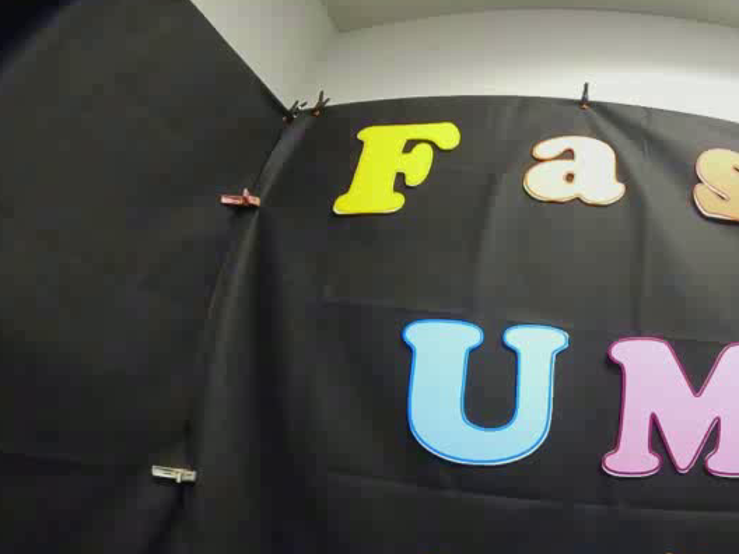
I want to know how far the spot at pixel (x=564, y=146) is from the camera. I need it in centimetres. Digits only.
99.5
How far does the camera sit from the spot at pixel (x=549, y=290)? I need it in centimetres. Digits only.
85.9
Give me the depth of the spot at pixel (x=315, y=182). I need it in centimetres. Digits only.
118.0
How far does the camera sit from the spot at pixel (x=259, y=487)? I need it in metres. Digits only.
0.914
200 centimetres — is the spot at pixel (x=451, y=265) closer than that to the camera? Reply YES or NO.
YES
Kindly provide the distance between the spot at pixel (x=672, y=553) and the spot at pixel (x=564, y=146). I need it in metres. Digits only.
1.058
